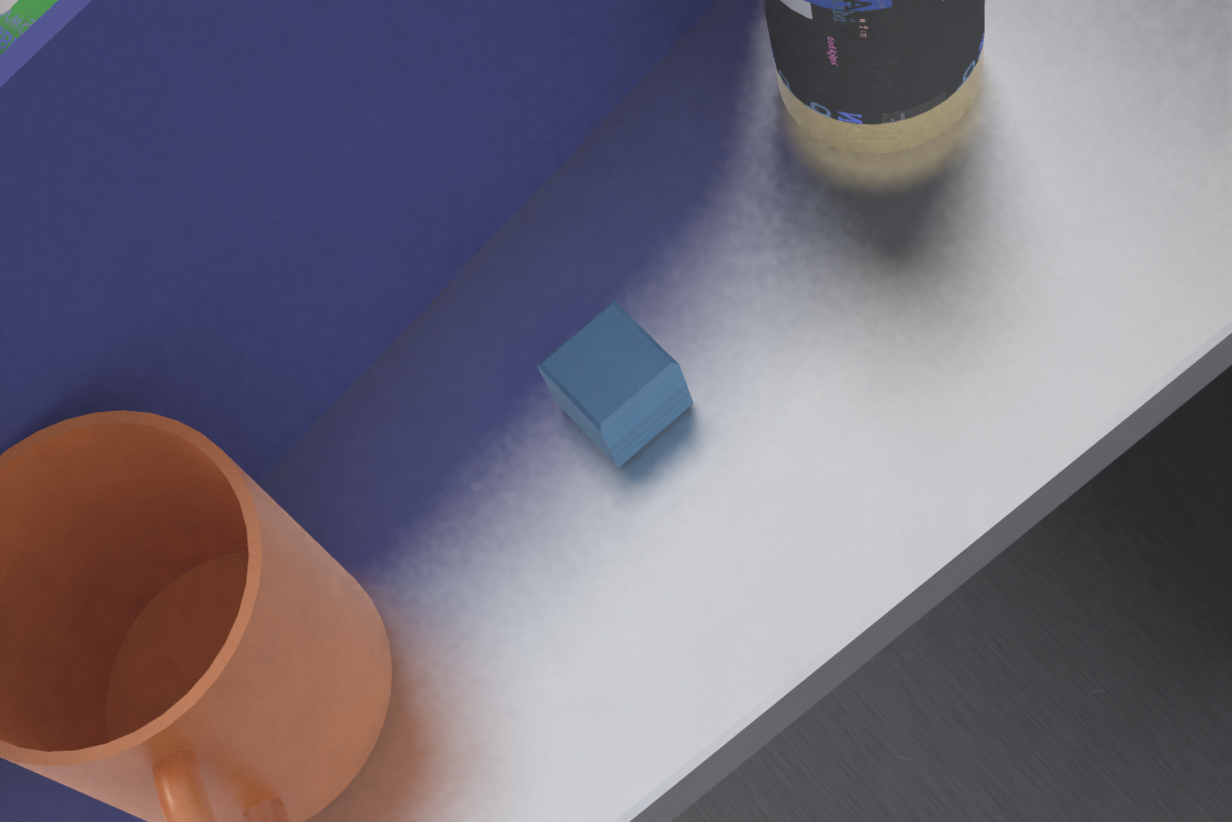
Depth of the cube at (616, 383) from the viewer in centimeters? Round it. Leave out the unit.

44

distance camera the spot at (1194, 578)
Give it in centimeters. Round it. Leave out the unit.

115

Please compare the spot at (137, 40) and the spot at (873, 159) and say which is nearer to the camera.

spot at (137, 40)

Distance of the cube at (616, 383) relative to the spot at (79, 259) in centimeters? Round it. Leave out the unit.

14

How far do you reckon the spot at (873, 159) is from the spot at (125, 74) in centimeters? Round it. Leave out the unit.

22

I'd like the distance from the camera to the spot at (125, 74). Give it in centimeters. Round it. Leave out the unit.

35

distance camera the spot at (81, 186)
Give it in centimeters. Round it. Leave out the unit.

36

